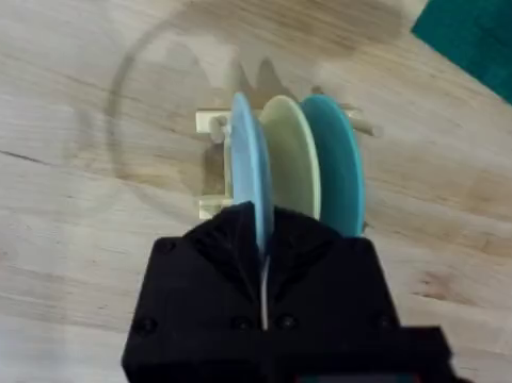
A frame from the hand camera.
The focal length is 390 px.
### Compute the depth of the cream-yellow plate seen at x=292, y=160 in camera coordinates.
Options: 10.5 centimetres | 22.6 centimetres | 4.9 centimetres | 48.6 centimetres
22.6 centimetres

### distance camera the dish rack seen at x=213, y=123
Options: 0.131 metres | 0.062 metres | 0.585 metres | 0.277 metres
0.277 metres

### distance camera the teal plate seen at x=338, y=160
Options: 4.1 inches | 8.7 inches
8.7 inches

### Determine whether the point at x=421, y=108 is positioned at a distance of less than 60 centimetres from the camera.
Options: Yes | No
Yes

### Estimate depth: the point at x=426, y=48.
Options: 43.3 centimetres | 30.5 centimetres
30.5 centimetres

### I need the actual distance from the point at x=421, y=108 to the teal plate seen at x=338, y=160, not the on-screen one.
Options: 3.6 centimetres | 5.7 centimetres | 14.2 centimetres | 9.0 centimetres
14.2 centimetres

